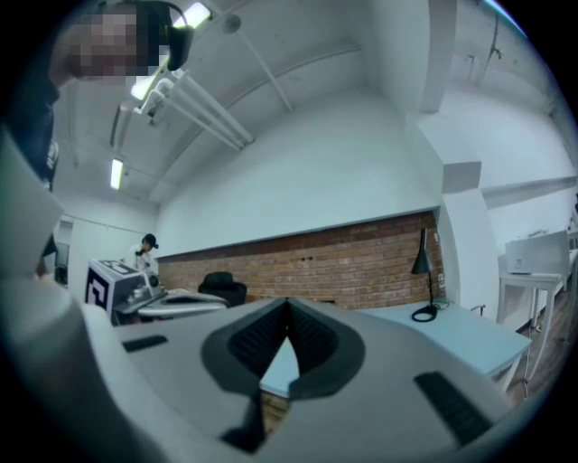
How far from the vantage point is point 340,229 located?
1061 millimetres

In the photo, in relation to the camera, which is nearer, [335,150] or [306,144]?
[335,150]

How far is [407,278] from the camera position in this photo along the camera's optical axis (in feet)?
2.519

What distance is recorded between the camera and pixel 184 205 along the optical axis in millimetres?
2118

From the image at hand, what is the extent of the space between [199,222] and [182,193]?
118.5 centimetres

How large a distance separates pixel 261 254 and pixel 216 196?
3.409 ft

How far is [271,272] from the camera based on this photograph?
49.37 inches

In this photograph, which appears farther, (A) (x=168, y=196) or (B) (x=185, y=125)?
(A) (x=168, y=196)

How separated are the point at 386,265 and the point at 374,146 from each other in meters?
0.950

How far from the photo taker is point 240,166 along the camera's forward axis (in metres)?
1.562

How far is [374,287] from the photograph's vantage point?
0.865m

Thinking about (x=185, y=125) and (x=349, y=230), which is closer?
(x=349, y=230)

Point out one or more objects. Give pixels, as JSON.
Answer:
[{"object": "lamp", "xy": [422, 263]}]

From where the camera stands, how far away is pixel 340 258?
3.333 feet

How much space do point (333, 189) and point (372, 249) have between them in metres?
0.546

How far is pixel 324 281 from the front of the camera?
1.032 m

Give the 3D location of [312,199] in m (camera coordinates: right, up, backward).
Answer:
(0.181, 0.252, -1.070)

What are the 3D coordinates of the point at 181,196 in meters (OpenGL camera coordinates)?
(-2.168, 0.683, -2.275)
